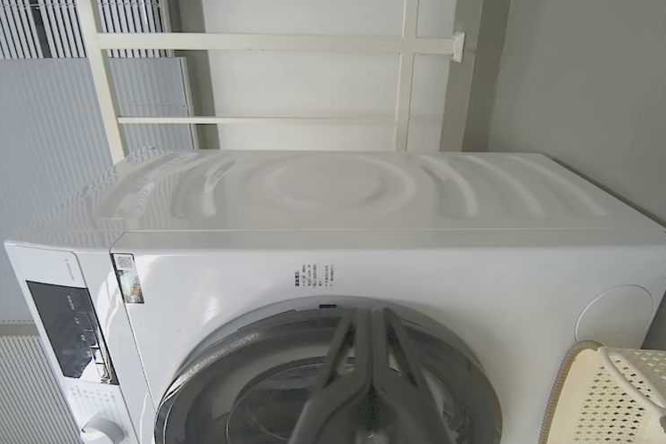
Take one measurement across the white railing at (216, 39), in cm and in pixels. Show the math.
Real span ≈ 77.8 cm
Endpoints: (85, 44), (416, 32)
Apparent span = √((416 - 85)² + (44 - 32)²) = 331 px
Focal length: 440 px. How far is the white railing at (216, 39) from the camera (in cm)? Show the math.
Depth = focal length · real span / apparent span = 440 · 77.8 / 331 = 103.4 cm
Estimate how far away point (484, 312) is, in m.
0.515
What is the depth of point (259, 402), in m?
0.579
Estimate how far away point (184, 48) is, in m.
1.023
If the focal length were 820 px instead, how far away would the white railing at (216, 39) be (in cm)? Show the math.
Depth = focal length · real span / apparent span = 820 · 77.8 / 331 = 192.7 cm
